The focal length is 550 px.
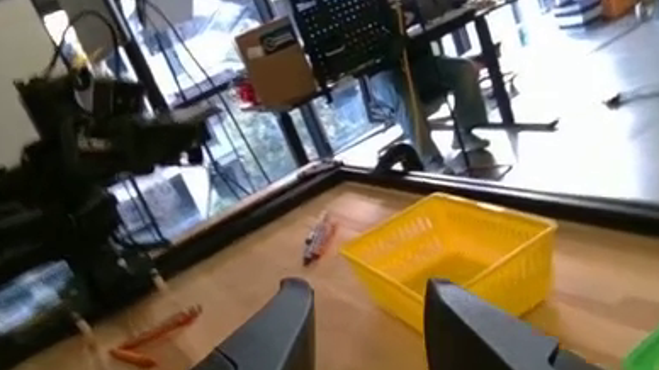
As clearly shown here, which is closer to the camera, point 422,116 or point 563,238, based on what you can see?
point 563,238

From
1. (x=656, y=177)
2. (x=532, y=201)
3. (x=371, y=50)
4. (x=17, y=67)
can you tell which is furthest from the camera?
(x=17, y=67)

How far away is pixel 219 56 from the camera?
11.852 feet

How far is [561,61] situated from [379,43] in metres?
2.336

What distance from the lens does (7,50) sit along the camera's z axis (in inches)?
108.69

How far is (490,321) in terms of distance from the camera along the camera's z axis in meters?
0.084

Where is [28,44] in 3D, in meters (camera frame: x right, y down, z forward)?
(-1.539, -0.714, 2.808)

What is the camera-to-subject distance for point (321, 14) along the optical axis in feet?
7.866

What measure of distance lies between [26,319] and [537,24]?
16.372 ft

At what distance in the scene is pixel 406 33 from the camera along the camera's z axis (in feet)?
8.766

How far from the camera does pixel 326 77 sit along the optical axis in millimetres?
2444

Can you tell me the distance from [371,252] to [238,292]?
202 millimetres

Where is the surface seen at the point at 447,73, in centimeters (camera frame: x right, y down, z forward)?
(67.4, -63.4, 318.0)

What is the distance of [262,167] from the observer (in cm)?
354.4

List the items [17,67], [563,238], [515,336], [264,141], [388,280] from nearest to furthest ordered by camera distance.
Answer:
[515,336]
[388,280]
[563,238]
[17,67]
[264,141]

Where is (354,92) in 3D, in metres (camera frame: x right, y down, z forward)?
(0.165, -0.620, 3.738)

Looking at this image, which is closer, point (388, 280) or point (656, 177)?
point (388, 280)

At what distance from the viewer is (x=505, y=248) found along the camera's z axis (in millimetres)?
438

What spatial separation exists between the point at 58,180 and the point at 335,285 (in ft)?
1.190

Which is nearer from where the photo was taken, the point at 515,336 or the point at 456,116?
the point at 515,336

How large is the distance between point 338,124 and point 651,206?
333.6 cm

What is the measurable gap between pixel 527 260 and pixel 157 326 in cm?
41.3

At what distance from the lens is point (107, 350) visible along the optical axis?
0.609 meters
